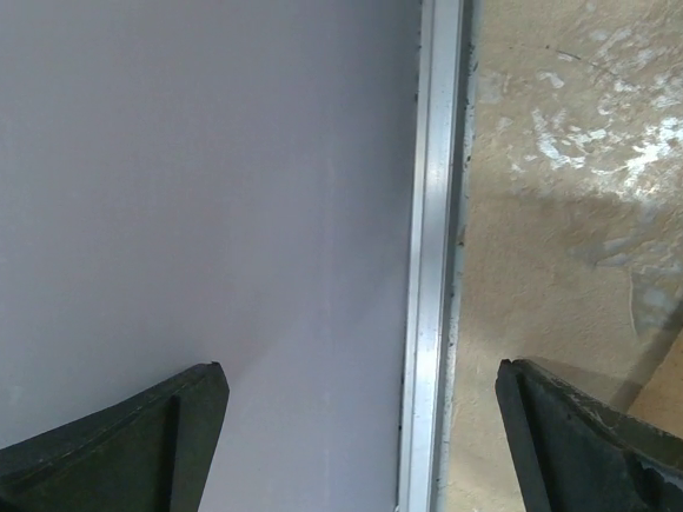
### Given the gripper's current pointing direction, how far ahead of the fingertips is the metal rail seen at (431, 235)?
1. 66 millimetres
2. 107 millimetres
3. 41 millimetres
3

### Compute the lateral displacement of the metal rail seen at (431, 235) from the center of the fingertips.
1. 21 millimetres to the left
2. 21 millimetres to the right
2

